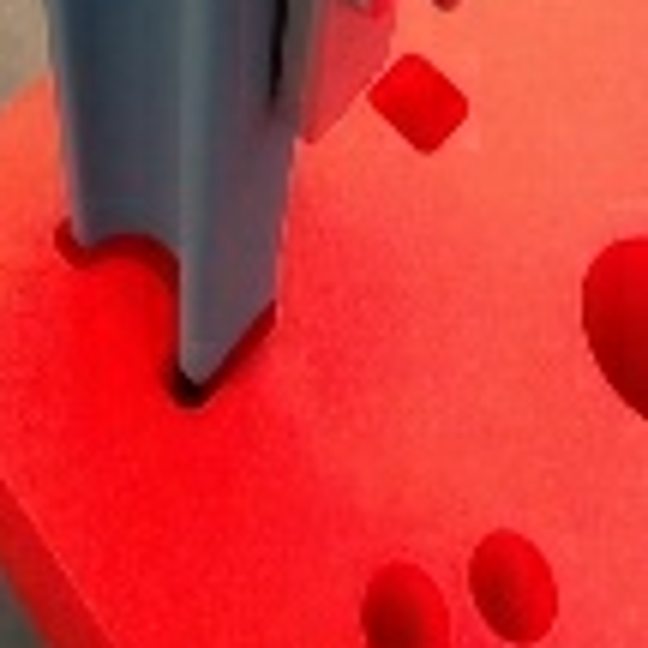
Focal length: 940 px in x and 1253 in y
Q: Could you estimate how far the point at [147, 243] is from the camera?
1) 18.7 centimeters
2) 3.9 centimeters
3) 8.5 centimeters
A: 1
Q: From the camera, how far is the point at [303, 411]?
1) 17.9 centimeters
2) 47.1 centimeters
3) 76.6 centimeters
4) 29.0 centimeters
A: 1
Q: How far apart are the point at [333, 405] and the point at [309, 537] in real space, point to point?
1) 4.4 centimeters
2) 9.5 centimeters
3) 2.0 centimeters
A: 3
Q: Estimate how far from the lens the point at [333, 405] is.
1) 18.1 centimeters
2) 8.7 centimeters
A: 1
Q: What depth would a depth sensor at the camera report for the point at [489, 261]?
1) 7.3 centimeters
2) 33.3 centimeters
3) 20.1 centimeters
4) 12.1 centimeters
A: 3
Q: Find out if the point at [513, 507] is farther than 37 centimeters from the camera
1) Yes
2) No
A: 2
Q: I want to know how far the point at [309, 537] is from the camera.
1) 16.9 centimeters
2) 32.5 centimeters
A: 1
